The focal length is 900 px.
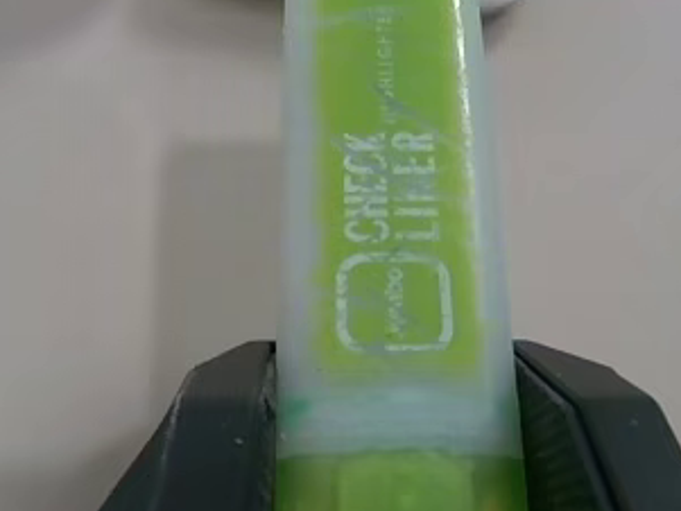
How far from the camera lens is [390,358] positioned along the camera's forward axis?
0.086 metres

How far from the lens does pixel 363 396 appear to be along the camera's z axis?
0.276ft

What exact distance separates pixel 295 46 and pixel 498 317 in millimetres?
43

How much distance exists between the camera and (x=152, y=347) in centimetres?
14.3

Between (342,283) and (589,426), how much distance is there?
0.030 m

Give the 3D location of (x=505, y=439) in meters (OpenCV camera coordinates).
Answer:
(0.015, 0.017, 0.083)

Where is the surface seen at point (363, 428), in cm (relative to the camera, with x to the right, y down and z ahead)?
(0.2, 1.6, 8.3)

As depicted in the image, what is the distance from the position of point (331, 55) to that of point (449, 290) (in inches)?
1.36

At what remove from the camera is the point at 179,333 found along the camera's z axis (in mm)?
145

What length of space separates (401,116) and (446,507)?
0.148 ft

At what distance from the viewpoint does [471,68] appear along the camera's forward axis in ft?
0.351

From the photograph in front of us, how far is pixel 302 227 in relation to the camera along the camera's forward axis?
9.6 cm

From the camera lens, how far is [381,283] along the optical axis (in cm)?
9.1

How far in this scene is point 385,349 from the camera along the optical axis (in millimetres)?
87

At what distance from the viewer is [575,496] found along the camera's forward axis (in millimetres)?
69

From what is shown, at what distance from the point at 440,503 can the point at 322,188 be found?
3.6 centimetres

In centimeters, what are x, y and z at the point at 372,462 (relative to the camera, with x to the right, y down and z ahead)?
(0.3, 1.9, 8.1)
